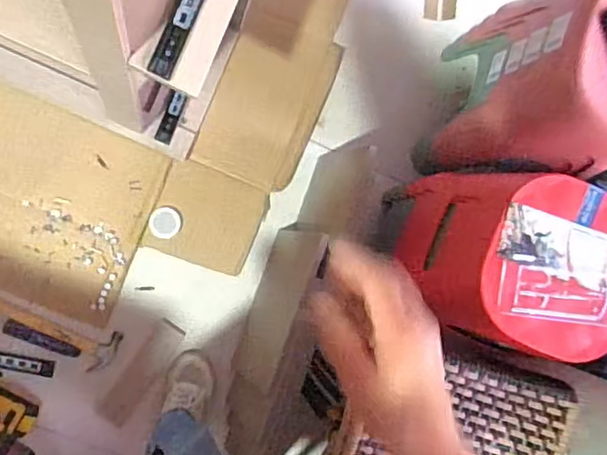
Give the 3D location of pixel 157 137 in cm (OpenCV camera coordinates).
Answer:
(-31.6, -19.2, 127.5)

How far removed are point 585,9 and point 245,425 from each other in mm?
1021

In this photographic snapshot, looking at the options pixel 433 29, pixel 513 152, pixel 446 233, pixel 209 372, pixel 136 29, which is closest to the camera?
pixel 136 29

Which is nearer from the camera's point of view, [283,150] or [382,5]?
[283,150]

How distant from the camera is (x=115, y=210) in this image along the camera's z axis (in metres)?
1.271

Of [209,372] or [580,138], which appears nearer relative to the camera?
[580,138]

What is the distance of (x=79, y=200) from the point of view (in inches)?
49.48

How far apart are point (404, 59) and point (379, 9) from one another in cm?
14.8

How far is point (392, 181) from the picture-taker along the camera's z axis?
4.916ft

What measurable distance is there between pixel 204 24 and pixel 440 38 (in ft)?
2.628

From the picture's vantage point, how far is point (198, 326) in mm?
1314

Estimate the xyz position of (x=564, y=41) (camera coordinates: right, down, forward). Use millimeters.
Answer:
(413, -295, 1001)

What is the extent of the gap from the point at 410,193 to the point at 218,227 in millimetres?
425

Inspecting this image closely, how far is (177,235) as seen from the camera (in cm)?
130.6

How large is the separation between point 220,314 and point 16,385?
0.454 m

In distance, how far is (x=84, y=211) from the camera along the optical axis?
125.8cm

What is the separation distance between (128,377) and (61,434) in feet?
0.578

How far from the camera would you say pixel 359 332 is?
379 millimetres

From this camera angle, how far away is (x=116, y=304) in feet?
4.124

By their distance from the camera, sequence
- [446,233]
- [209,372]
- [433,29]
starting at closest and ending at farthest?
[446,233] < [209,372] < [433,29]

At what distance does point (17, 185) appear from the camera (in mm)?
1234

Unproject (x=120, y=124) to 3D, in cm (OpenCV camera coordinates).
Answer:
(-39.2, -21.8, 125.7)

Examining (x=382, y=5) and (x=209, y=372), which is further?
(x=382, y=5)
